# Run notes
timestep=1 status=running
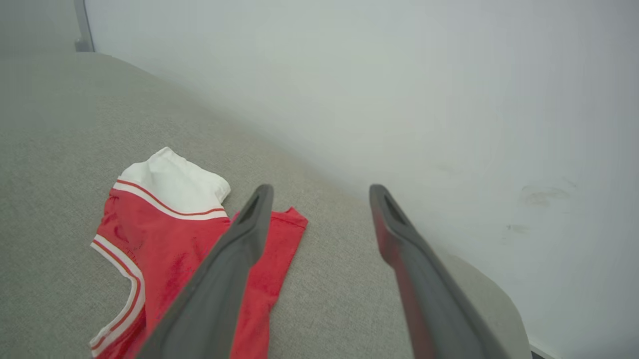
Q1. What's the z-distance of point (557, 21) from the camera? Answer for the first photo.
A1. Approx. 13.9 inches.

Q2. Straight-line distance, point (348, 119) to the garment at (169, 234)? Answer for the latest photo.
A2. Approx. 17.5 inches.

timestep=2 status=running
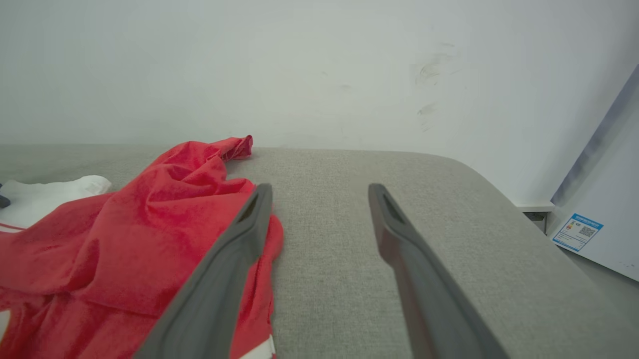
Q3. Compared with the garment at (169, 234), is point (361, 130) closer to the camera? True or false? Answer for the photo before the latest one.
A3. False.

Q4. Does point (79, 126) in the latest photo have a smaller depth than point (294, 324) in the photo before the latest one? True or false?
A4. False.

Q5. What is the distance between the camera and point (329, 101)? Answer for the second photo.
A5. Approx. 22.2 inches.

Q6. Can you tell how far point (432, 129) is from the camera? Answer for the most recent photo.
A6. Approx. 24.1 inches.

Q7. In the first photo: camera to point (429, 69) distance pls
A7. Approx. 18.2 inches.

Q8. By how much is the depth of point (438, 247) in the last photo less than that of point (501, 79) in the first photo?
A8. 7.2 inches.

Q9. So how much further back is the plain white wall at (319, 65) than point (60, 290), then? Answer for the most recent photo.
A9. Approx. 14.7 inches.

